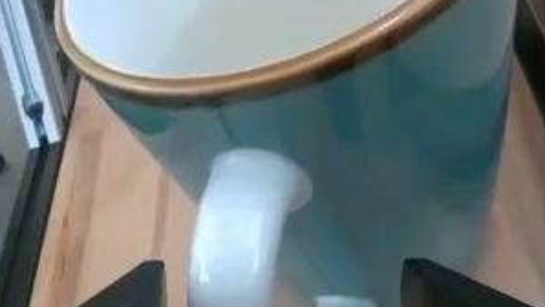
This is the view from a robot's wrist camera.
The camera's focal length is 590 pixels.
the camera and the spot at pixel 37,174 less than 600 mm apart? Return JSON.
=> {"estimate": true}
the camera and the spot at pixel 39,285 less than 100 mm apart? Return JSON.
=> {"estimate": false}
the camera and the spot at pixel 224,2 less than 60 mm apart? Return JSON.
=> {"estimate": false}
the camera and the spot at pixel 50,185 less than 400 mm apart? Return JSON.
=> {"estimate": true}
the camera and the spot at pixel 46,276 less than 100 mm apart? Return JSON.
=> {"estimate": false}
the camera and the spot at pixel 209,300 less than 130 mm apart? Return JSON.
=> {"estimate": true}
